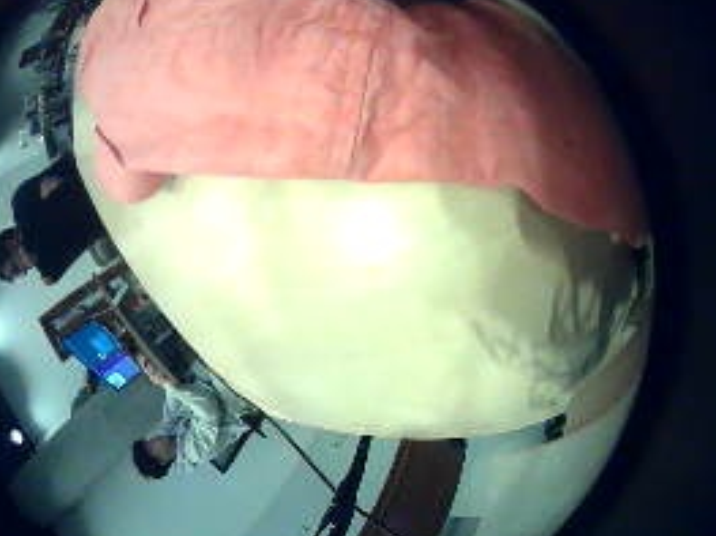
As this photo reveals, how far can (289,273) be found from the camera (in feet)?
0.366

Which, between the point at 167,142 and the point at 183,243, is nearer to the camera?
the point at 167,142

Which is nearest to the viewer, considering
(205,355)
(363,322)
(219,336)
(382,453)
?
(363,322)

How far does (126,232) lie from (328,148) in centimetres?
32.3

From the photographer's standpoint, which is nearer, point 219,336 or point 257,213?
point 257,213

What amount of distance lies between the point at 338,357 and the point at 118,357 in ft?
6.772

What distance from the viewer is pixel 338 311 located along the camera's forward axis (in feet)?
0.379

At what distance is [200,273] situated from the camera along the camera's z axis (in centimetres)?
14.1

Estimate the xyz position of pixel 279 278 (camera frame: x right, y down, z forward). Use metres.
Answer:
(-0.047, 0.006, 0.116)

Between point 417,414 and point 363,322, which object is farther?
point 417,414

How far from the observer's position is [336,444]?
1.357 m

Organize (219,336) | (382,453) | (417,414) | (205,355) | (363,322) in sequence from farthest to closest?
(382,453) → (205,355) → (219,336) → (417,414) → (363,322)

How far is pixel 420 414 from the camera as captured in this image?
5.69 inches

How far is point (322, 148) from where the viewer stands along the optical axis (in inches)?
2.52

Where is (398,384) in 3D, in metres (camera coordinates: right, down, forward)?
(0.032, 0.079, 0.133)

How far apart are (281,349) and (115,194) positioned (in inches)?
6.91

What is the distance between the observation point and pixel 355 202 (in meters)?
0.083

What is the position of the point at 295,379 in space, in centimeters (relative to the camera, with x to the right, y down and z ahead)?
(-5.6, 11.2, 17.8)

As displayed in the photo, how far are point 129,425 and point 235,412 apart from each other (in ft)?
5.463

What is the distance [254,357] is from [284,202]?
177 mm

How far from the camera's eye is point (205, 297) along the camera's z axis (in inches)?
6.28

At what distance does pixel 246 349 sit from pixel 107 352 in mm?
1879

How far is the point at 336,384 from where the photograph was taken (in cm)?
15.8
